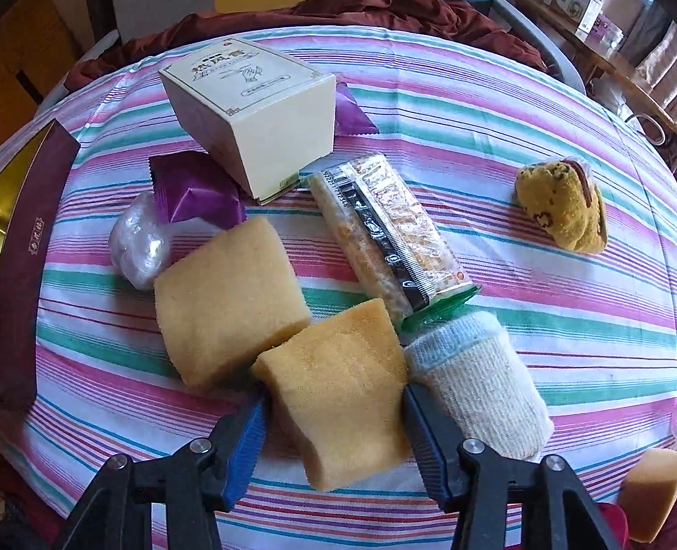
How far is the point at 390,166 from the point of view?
0.544 feet

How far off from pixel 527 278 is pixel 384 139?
0.135 m

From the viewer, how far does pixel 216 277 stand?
120 mm

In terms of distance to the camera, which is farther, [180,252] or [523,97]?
[523,97]

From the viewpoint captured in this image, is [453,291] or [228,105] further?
[453,291]

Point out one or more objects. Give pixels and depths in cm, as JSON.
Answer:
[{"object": "purple packet", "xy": [193, 196], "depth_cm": 13.3}, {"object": "cream box", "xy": [255, 114], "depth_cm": 9.7}, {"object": "snack bar packet", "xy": [389, 234], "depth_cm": 14.5}, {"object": "rolled white sock", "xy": [481, 388], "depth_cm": 9.7}, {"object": "yellow spotted sock", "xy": [563, 210], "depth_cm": 13.7}]

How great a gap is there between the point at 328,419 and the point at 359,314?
4.4cm

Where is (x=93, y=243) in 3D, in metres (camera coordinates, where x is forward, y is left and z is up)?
(0.166, 0.185, 0.031)

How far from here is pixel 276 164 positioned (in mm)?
129

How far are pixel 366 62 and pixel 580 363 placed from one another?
308 millimetres

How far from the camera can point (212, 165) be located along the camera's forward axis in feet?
0.475

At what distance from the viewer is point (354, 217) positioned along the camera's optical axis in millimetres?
149

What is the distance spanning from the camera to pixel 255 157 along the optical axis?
115 millimetres

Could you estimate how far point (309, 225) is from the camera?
0.168 meters

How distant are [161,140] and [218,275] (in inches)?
6.80

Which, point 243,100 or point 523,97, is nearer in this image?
point 243,100

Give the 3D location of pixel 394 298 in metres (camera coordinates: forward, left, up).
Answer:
(0.134, -0.026, -0.011)

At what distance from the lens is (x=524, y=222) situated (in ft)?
0.565
